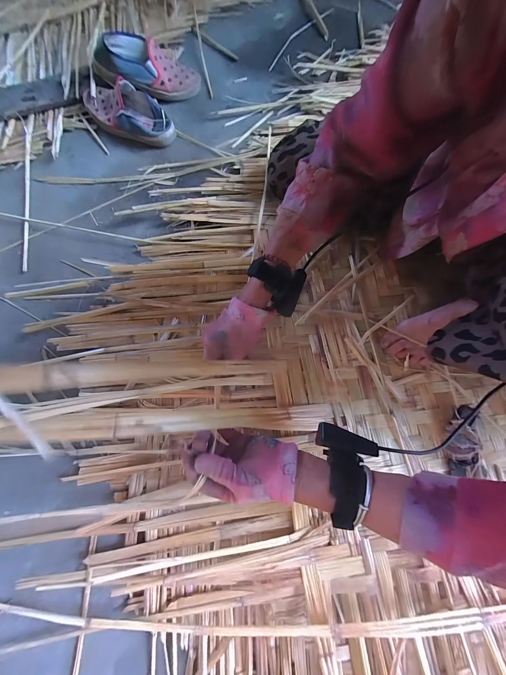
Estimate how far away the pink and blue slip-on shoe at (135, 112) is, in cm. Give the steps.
Edge pixels: (87, 87), (172, 142)
Actual size parallel to the image plane ≈ 23.3 cm
Size in pixels = √((172 - 87)² + (142 - 87)²) = 101 px
Focal length ≈ 240 px
Distance = focal length · actual size / size in pixels = 240 · 23.3 / 101 = 55.4 cm
